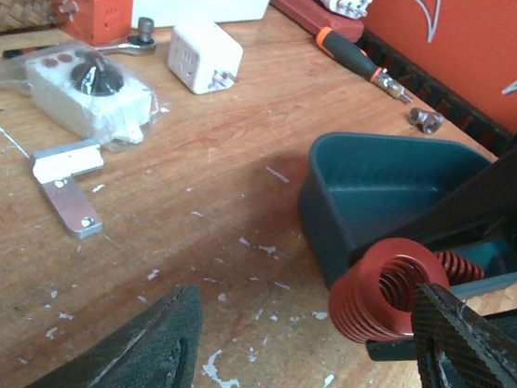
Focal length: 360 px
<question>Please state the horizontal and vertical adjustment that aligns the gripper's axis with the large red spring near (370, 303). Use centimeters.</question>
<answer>Move 1.9cm right and 1.0cm down.</answer>
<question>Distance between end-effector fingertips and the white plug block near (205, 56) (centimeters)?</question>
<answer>roughly 33.0cm</answer>
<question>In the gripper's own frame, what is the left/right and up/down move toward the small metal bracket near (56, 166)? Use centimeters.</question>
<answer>You'd move 18.1cm left and 3.6cm down.</answer>
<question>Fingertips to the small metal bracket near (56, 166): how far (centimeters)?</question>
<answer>My estimate: 24.6cm.</answer>
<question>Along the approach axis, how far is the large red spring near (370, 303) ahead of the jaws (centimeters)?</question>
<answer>About 0.9cm.</answer>
